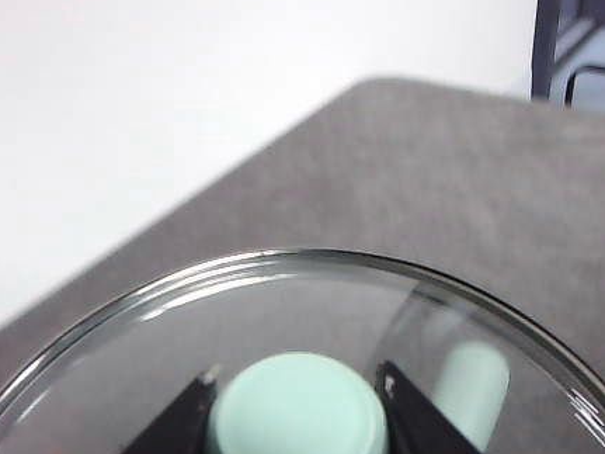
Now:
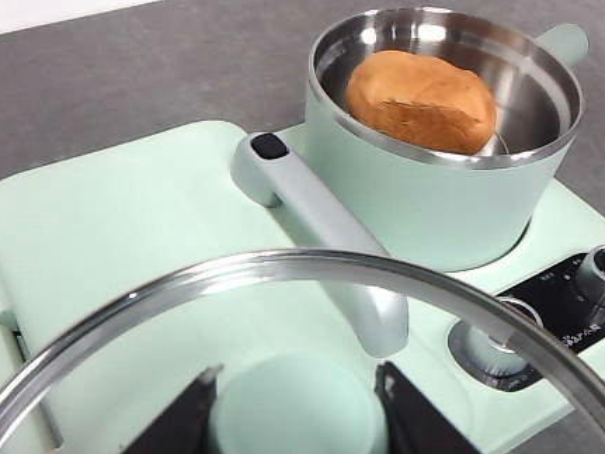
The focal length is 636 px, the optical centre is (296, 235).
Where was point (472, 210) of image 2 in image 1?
out of view
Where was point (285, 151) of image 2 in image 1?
out of view
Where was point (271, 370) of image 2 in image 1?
moved
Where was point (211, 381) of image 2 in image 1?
on the gripper
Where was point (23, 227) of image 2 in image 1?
out of view
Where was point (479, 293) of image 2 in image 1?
moved
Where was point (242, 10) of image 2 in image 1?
[20, 366]
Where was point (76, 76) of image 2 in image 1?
out of view
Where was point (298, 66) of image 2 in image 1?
hidden
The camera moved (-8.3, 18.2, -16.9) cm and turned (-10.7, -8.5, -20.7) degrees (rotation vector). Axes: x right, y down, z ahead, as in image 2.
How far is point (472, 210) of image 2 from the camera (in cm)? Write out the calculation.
Match in image 1: out of view, so can't triangulate
Estimated depth ≈ 34.2 cm
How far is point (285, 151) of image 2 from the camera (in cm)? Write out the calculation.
Match in image 1: out of view, so can't triangulate
Estimated depth ≈ 33.7 cm
